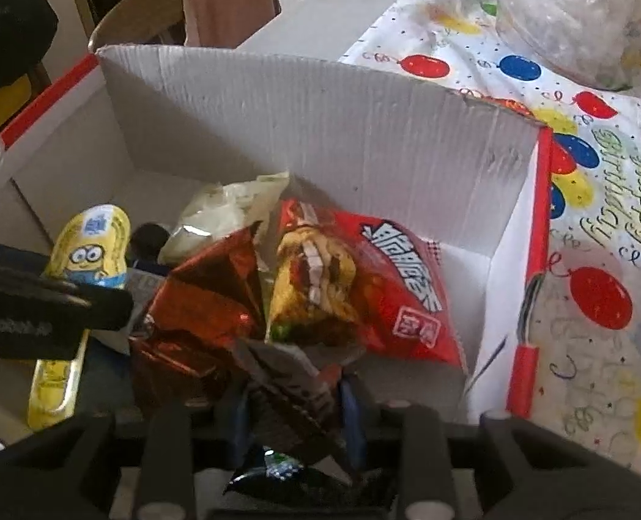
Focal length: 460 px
(1) Is point (314, 70) out past 4 in from the camera?
Solution: Yes
(2) What distance separates the cream packet from the camera? Don't guess: give skip if it isn't shown.
Solution: 9.7 in.
(3) how far the red noodle-snack bag near (369, 277) from point (314, 307)
Don't guess: give skip if it isn't shown.
Solution: 1.2 in
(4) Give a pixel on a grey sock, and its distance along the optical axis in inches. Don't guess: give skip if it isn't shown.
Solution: skip
(5) Where along the depth axis is point (298, 127), counting from the camera?
Solution: The camera is 10.1 in from point (298, 127).
(6) Please report the distance between the lens and the dark crinkled wrapper near (288, 387). Don't guess: give skip if it isn't shown.
Solution: Roughly 5.0 in from the viewpoint.
